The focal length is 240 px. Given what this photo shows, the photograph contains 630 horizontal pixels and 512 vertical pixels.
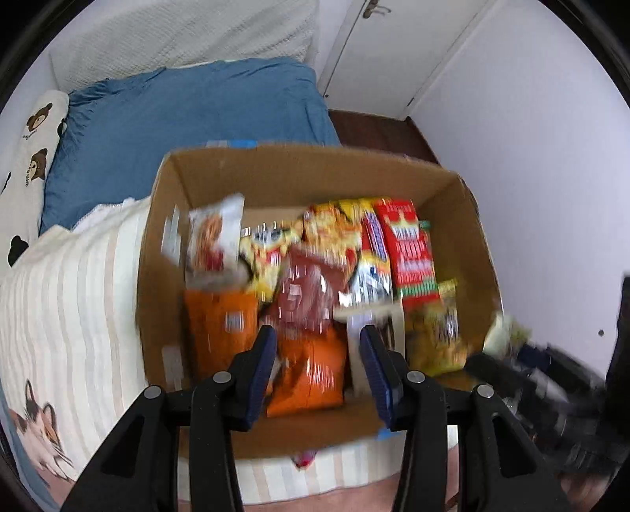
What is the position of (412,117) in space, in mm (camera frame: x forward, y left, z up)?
(1593, -771, 1202)

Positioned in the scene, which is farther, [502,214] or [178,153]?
[502,214]

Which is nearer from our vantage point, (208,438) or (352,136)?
(208,438)

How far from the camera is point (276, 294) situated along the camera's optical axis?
20.7 cm

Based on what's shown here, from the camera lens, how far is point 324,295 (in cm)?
20.4

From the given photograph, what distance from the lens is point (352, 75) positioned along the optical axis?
120.1 cm

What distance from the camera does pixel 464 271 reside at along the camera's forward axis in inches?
9.08

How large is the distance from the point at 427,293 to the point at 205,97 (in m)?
0.993

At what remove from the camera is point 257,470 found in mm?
196

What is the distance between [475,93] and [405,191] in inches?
60.02

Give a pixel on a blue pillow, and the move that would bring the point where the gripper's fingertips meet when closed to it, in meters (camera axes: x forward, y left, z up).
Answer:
[177, 130], offset (0.506, 0.471, 0.499)

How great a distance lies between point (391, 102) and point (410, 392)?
2.001 meters

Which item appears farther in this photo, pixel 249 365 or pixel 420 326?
pixel 420 326

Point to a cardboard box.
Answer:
[299,166]

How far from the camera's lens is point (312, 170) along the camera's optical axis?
21.0cm

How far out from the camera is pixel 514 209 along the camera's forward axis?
103.0 cm

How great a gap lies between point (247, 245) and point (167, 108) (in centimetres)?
87.8

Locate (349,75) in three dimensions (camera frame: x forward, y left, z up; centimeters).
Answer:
(119.5, -21.2, 122.3)

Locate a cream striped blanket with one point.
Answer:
(71, 299)

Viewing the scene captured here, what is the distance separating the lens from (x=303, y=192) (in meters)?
0.239
